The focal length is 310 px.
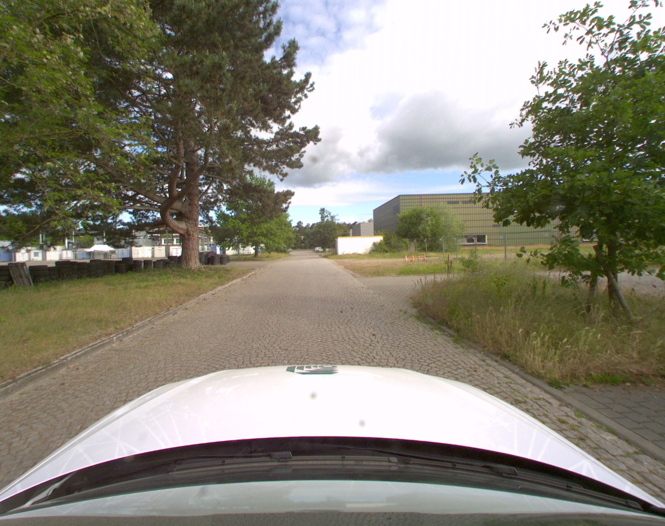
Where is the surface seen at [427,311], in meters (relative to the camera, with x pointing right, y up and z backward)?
(2.10, -1.06, -7.31)

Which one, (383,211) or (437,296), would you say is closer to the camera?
(437,296)

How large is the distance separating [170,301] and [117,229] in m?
14.9

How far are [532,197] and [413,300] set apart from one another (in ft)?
12.6

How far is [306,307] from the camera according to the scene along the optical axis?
25.8 ft

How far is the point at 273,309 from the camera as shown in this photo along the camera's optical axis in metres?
7.71

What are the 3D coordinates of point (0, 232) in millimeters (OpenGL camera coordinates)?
(-7404, 653, -6326)

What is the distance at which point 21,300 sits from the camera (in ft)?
23.9

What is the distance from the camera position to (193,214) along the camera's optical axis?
1664cm

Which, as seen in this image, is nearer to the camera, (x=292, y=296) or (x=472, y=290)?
(x=472, y=290)

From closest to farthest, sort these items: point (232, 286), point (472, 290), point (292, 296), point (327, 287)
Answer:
point (472, 290)
point (292, 296)
point (327, 287)
point (232, 286)

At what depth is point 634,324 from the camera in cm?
513

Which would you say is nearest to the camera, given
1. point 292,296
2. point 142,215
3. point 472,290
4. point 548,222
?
point 548,222

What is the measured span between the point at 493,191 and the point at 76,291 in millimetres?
11710

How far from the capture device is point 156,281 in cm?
1237

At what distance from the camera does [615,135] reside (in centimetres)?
490

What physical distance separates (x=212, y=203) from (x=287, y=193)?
6.46 meters

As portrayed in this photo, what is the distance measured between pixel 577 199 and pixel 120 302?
9264 mm

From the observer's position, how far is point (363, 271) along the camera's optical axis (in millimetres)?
18668

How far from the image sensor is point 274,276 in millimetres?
16834

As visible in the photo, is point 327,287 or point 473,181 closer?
point 473,181

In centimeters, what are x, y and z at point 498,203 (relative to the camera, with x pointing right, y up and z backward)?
(327, 118, -646)

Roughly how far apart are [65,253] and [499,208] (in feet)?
317
